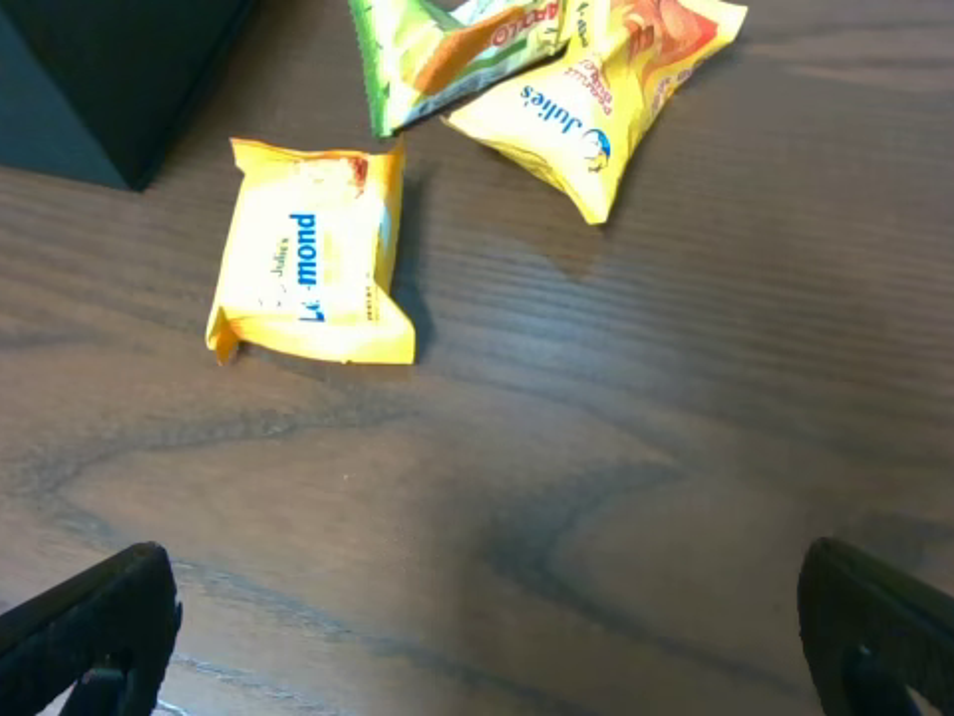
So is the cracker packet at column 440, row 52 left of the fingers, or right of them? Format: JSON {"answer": "left"}
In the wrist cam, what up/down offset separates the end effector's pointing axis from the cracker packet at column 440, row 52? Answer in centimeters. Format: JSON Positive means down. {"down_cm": -7.4}
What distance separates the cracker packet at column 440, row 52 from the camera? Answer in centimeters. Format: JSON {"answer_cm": 22.7}
